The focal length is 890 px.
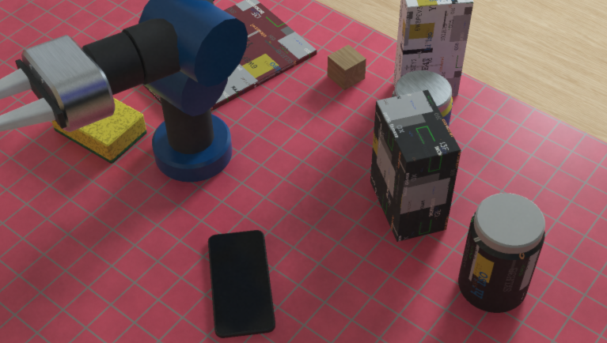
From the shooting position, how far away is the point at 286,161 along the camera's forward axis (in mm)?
1207

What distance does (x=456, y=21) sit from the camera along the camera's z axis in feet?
3.862

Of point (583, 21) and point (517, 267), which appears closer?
point (517, 267)

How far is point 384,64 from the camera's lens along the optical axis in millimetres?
1331

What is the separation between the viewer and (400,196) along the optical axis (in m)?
1.057

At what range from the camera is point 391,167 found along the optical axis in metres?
1.067

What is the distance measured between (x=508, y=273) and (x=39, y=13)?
86.1cm

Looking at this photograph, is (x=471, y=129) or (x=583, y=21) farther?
(x=583, y=21)

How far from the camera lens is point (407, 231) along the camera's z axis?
110.5 centimetres

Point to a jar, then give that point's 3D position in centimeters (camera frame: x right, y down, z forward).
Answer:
(501, 252), at (21.4, 8.8, 96.1)

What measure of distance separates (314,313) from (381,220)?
0.532 feet

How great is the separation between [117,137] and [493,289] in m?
0.530

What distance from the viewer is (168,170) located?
3.849 feet

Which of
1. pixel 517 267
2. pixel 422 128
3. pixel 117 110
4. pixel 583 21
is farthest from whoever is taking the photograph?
pixel 583 21

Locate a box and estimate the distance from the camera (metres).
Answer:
[433,32], 1.187 metres

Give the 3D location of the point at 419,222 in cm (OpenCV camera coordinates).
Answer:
(14.4, 6.3, 109.9)

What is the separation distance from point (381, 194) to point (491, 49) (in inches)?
50.14

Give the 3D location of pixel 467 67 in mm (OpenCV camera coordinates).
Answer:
(416, -265, 2261)

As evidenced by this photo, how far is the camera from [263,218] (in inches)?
45.05

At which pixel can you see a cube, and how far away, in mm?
(347, 67), 1270 mm
